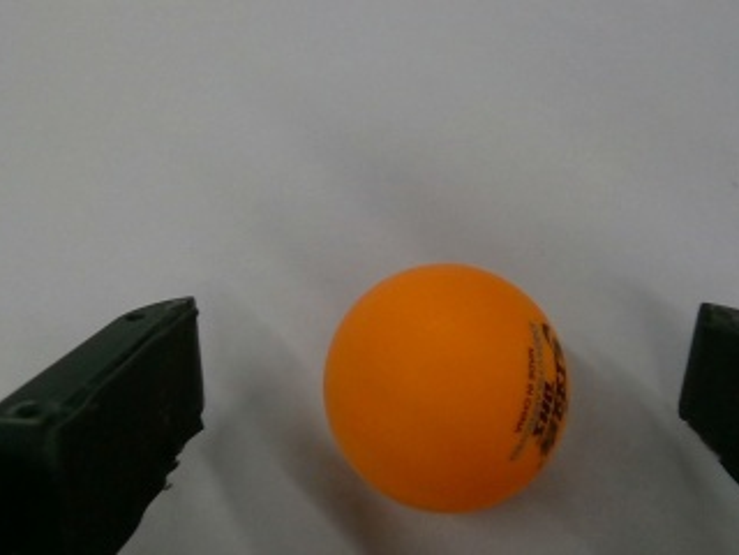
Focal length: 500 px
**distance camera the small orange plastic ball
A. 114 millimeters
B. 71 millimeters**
B

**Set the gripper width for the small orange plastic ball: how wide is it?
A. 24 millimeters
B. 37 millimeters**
B

